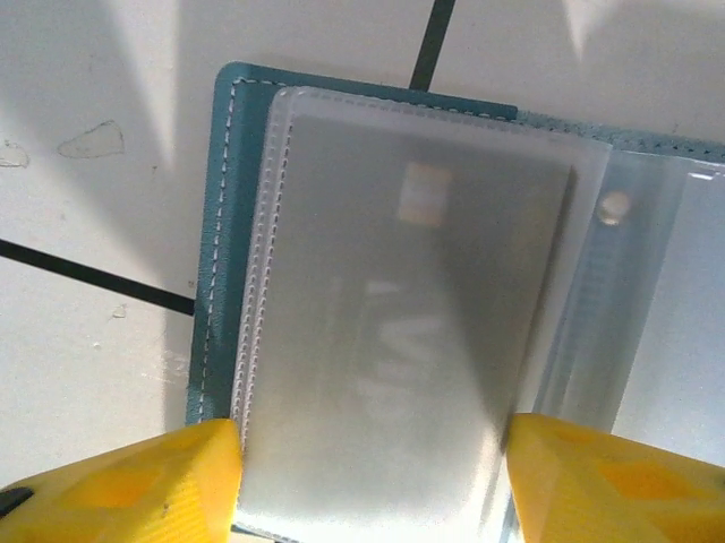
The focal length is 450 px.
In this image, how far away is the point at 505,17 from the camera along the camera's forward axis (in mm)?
87

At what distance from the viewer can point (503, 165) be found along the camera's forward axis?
8.3cm

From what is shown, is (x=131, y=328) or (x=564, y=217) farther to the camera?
(x=131, y=328)

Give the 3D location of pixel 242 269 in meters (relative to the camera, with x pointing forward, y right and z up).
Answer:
(0.093, -0.025, 0.001)

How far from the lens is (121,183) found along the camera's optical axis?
0.098 metres

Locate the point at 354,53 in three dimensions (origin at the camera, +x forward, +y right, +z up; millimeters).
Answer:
(90, -2, 45)

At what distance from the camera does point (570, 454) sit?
0.071 meters

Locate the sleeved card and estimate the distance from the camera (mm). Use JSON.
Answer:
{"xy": [419, 307], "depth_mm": 88}

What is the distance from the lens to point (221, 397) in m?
0.100

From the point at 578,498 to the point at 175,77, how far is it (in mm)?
107

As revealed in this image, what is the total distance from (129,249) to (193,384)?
0.110ft

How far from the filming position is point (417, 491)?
9.5cm

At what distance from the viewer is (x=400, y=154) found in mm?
84

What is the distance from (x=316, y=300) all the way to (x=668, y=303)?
2.87 inches

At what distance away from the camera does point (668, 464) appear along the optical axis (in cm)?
6.8

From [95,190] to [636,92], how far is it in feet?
0.378
